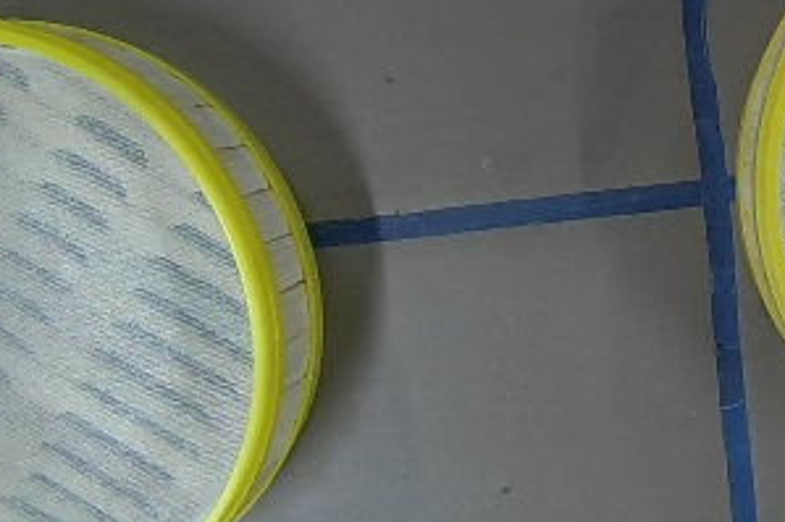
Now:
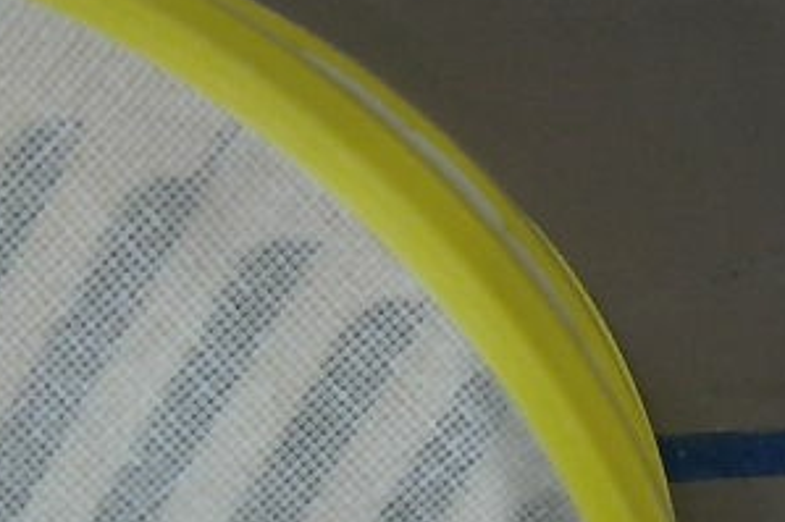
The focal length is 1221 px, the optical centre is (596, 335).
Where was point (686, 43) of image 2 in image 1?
[301, 9]
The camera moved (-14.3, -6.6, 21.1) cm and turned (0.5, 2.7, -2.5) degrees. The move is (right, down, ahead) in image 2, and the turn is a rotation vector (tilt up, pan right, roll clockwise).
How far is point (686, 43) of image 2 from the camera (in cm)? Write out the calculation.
Match in image 1: (301, 9)
Lens distortion: small
With the camera's turn undone = (301, 9) rotated by (-0.5, -2.7, 2.5) degrees = (255, 3)
Shift in x = 255 - 686 = -431 px
Pixels from centre = 255 - 596 = -341 px
Depth = (focal length * move right - pixels from centre * move ahead) / shift = (1221 * (-14.3) - (-341) * 21.1) / (-431) = (-17460.3 - (-7195.1)) / (-431) = -10265.2 / (-431) = 23.8 cm
